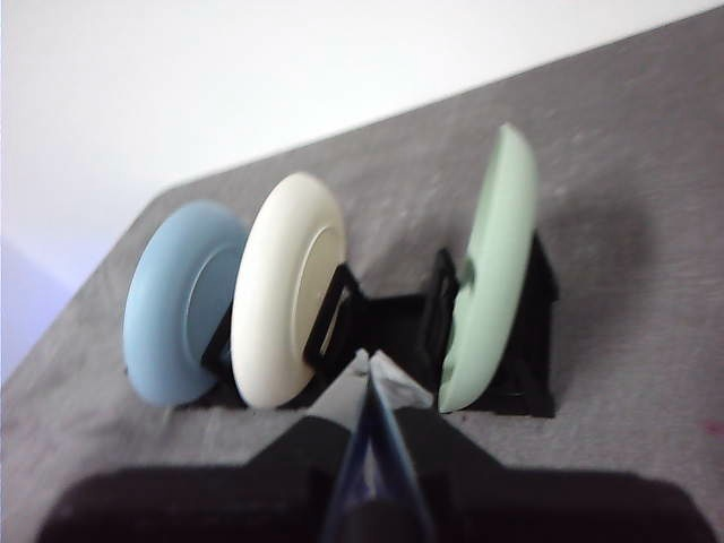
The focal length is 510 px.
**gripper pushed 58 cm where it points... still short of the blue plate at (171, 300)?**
No

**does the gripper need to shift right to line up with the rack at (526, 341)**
Yes

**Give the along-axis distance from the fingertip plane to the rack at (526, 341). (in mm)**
171

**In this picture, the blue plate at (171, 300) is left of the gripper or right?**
left

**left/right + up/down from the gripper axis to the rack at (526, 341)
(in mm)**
right by 99 and down by 87

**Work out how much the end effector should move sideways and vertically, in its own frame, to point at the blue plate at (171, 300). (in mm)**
left by 165 and down by 105

